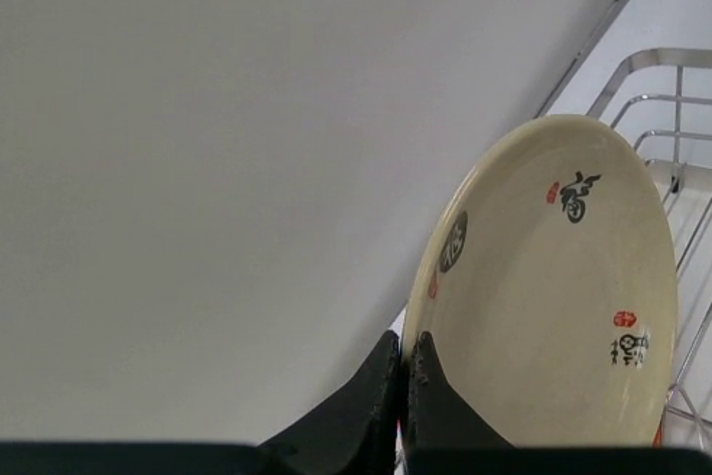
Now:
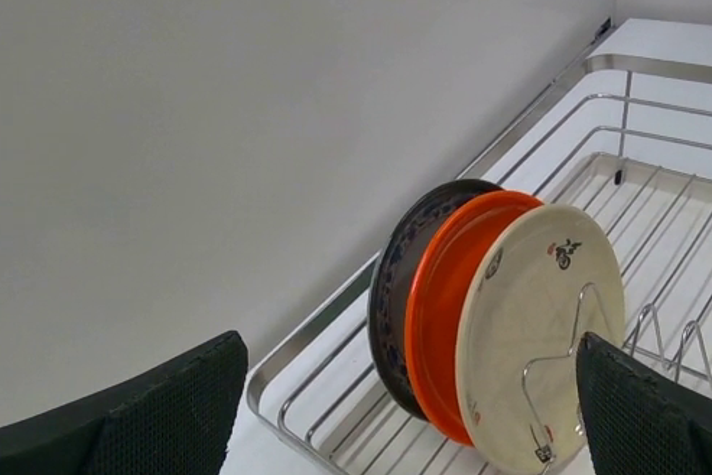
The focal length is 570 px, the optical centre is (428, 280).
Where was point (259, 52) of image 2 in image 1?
[237, 129]
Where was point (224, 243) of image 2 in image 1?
[237, 344]
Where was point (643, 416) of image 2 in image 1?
on the gripper
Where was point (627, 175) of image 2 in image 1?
[686, 181]
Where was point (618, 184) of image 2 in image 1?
[676, 191]
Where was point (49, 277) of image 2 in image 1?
hidden
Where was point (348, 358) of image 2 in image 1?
hidden
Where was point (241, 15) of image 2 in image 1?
[208, 93]
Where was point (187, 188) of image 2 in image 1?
[182, 303]
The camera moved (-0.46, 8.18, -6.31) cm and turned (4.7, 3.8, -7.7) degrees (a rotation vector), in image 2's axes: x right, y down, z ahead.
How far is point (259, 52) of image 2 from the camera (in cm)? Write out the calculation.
Same point in image 1: (237, 129)
Lens distortion: small
Corrected for the turn = (237, 129) rotated by (-4.7, -3.8, 7.7) degrees = (218, 148)
Parallax in y = 148 - 52 = 96 px
Pixels from centre = 148 - 280 = -132 px
Depth = (focal length * move down - pixels from centre * move ahead) / parallax = (570 * 8.18 - (-132) * (-6.31)) / 96 = (4662.6 - 832.92) / 96 = 3829.68 / 96 = 39.9 cm
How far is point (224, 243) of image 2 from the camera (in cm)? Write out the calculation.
Same point in image 1: (237, 344)
Lens distortion: small
Corrected for the turn = (237, 344) rotated by (-4.7, -3.8, 7.7) degrees = (181, 364)
Parallax in y = 364 - 243 = 121 px
Pixels from centre = 364 - 280 = 84 px
Depth = (focal length * move down - pixels from centre * move ahead) / parallax = (570 * 8.18 - 84 * (-6.31)) / 121 = (4662.6 - (-530.04)) / 121 = 5192.64 / 121 = 42.9 cm
